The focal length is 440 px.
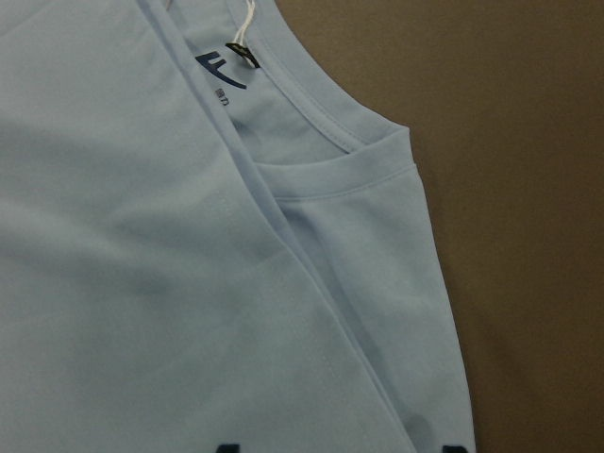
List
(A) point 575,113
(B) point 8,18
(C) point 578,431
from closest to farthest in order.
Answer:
(C) point 578,431, (A) point 575,113, (B) point 8,18

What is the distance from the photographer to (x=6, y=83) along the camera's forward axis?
0.816 ft

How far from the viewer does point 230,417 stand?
188 mm

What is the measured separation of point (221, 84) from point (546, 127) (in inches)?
6.36

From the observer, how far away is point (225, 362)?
194mm

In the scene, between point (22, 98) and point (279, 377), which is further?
point (22, 98)

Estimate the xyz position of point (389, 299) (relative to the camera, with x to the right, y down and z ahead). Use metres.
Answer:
(0.038, 0.033, 0.192)

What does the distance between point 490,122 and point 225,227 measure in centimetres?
13.6

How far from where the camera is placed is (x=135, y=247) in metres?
0.213

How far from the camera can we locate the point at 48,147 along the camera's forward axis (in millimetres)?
234

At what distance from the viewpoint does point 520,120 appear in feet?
0.672

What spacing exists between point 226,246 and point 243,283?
0.020 metres

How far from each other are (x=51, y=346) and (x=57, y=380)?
0.016 m

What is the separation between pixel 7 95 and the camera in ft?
0.808

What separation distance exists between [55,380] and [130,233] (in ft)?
0.249

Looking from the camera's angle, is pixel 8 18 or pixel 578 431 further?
pixel 8 18

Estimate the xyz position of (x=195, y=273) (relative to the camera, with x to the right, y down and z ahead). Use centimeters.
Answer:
(-5.0, 2.3, 20.5)

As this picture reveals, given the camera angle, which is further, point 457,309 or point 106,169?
point 106,169

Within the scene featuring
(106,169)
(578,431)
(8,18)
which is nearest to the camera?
(578,431)

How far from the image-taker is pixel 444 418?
17.8 centimetres

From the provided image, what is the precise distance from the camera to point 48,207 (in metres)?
0.225

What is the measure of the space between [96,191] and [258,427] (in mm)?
140

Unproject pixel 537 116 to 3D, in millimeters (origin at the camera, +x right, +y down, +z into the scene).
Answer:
(110, -51, 204)
